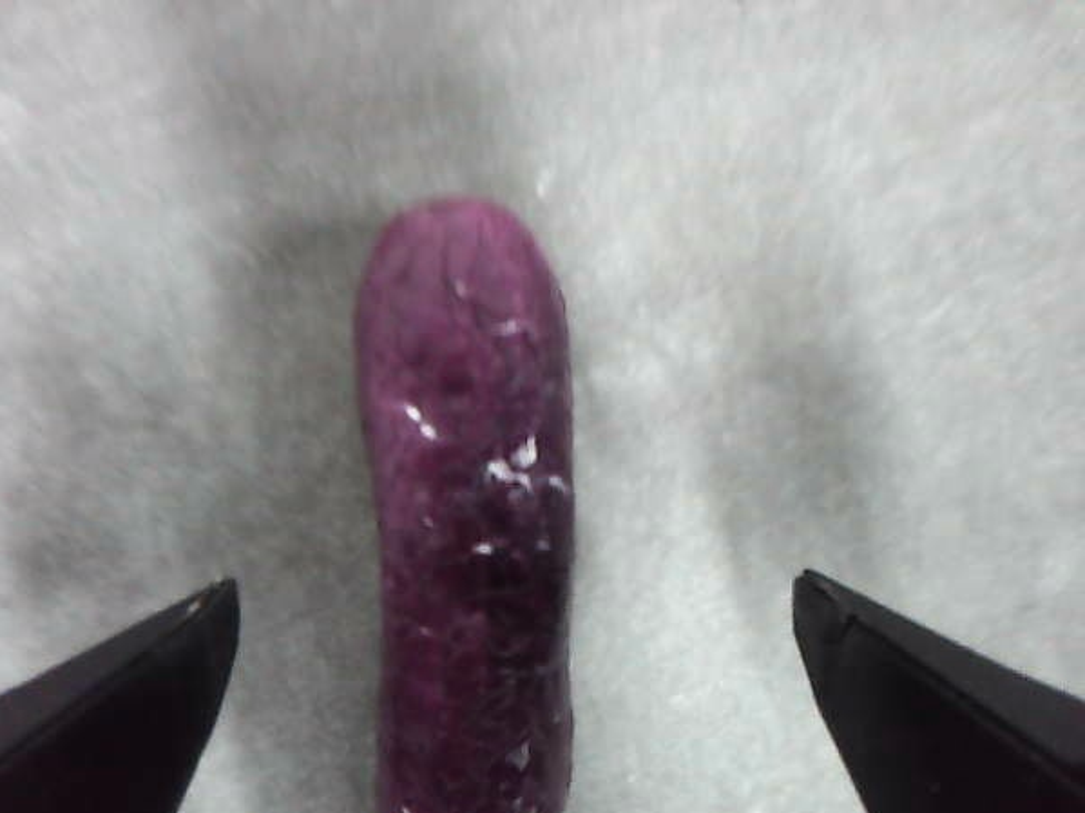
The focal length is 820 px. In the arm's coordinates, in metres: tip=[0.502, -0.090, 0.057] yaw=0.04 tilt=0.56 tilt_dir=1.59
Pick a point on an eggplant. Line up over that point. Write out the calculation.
Eggplant: pixel (471, 545)
Spot straight below the gripper: (518, 601)
Offset right in the image ≈ -0.007 m
Offset up in the image ≈ 0.009 m
Image right, in the arm's axes = (cos(yaw), sin(yaw)) = (cos(0.04), sin(0.04)) = (0.999, 0.040)
Image up, in the arm's axes = (-sin(yaw), cos(yaw)) = (-0.040, 0.999)
Move = offset right · image right + offset up · image up = -0.007 · (0.999, 0.040) + 0.009 · (-0.040, 0.999) = (-0.007, 0.009) m
Goal = tip + move = (0.502, -0.090) + (-0.007, 0.009) = (0.495, -0.081) m
Distance to move = √((-0.007)² + 0.009²) = 0.011 m
Already lined up (within 0.02 m)? 0.011 < 0.02, so yes
